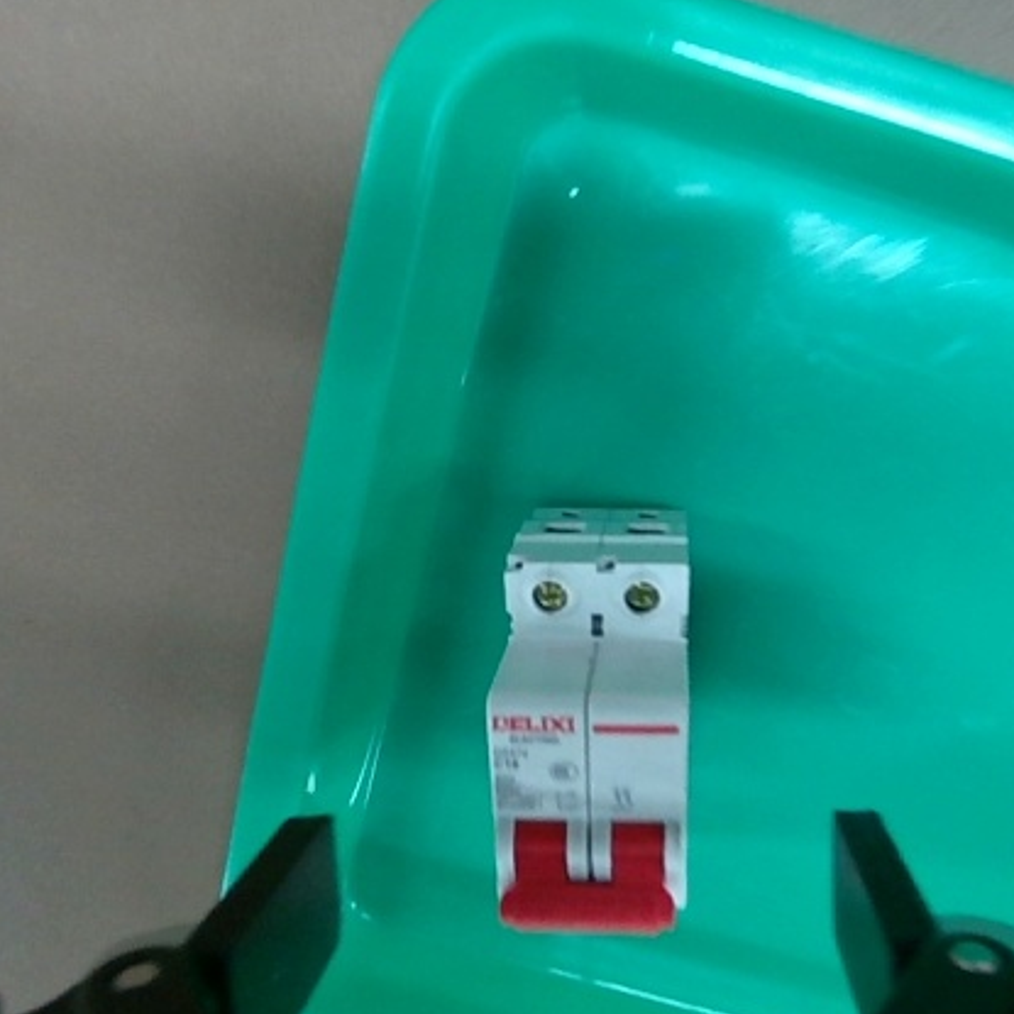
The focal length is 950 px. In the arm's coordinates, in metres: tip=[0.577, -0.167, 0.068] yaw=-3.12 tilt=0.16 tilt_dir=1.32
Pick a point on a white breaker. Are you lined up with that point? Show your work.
White breaker: pixel (594, 712)
Spot straight below the gripper: (588, 811)
Offset right in the image ~ 0.001 m
Offset up in the image ~ 0.020 m
Image right, in the arm's axes = (cos(yaw), sin(yaw)) = (cos(-3.12), sin(-3.12)) = (-1.000, -0.022)
Image up, in the arm's axes = (-sin(yaw), cos(yaw)) = (0.022, -1.000)
Move = offset right * image right + offset up * image up = 0.001 * (-1.000, -0.022) + 0.020 * (0.022, -1.000) = (-0.001, -0.020) m
Goal = tip + move = (0.577, -0.167) + (-0.001, -0.020) = (0.576, -0.187) m
Distance to move = sqrt((-0.001)**2 + (-0.020)**2) = 0.02002 m
Lined up (within 0.02 m)? 0.02002 >= 0.02, so no
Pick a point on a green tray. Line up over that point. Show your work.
Green tray: pixel (956, 516)
Spot straight below the gripper: (588, 811)
Offset right in the image ~ 0.080 m
Offset up in the image ~ 0.037 m
Image right, in the arm's axes = (cos(yaw), sin(yaw)) = (cos(-3.12), sin(-3.12)) = (-1.000, -0.022)
Image up, in the arm's axes = (-sin(yaw), cos(yaw)) = (0.022, -1.000)
Move = offset right * image right + offset up * image up = 0.080 * (-1.000, -0.022) + 0.037 * (0.022, -1.000) = (-0.079, -0.039) m
Goal = tip + move = (0.577, -0.167) + (-0.079, -0.039) = (0.498, -0.206) m
Distance to move = sqrt((-0.079)**2 + (-0.039)**2) = 0.088 m
Lined up before the move (within 0.02 m)? 0.088 >= 0.02, so no
